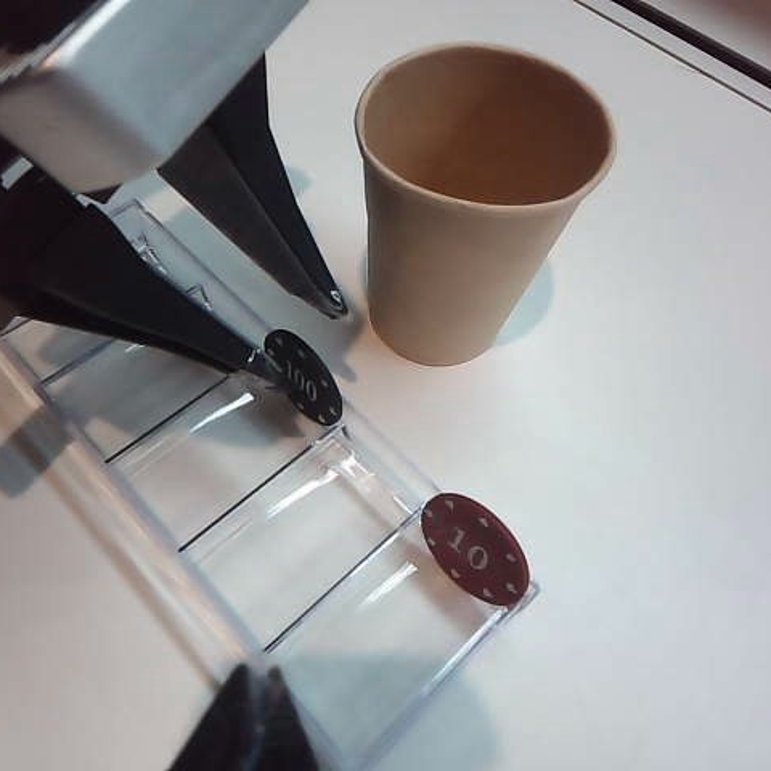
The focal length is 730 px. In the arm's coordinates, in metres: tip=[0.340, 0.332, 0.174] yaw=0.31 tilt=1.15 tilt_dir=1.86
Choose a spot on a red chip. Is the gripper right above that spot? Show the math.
Red chip: pixel (474, 546)
Spot straight below the gripper: below the picture
Error right in the picture ≈ 0.056 m
Error up in the picture ≈ 0.061 m
Picture right, in the arm's axes = (cos(yaw), sin(yaw)) = (cos(0.31), sin(0.31)) = (0.952, 0.305)
Picture up, in the arm's axes = (-sin(yaw), cos(yaw)) = (-0.305, 0.952)
Move = error right · picture right + error up · picture up = 0.056 · (0.952, 0.305) + 0.061 · (-0.305, 0.952) = (0.035, 0.075) m
Goal = tip + move = (0.340, 0.332) + (0.035, 0.075) = (0.375, 0.407) m
Length of the move = √(0.035² + 0.075²) = 0.083 m
Lined up (within 0.02 m)? 0.083 ≥ 0.02, so no
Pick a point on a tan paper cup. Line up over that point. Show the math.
Tan paper cup: pixel (485, 143)
Spot straight below the gripper: below the picture
Error right in the picture ≈ 0.063 m
Error up in the picture ≈ 0.193 m
Picture right, in the arm's axes = (cos(yaw), sin(yaw)) = (cos(0.31), sin(0.31)) = (0.952, 0.305)
Picture up, in the arm's axes = (-sin(yaw), cos(yaw)) = (-0.305, 0.952)
Move = error right · picture right + error up · picture up = 0.063 · (0.952, 0.305) + 0.193 · (-0.305, 0.952) = (0.001, 0.203) m
Goal = tip + move = (0.340, 0.332) + (0.001, 0.203) = (0.341, 0.535) m
Length of the move = √(0.001² + 0.203²) = 0.203 m
Lined up to begin with (within 0.02 m)? 0.203 ≥ 0.02, so no
